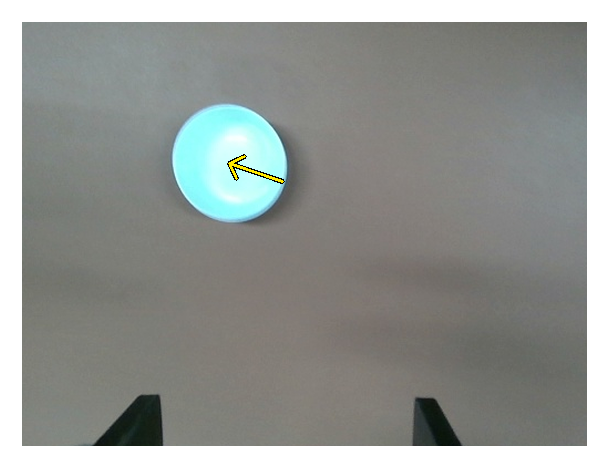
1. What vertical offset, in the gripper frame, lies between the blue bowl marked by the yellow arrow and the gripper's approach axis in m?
0.121 up
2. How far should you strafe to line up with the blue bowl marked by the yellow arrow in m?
0.090 left
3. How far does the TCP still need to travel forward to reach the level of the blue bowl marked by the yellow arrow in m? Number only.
0.344
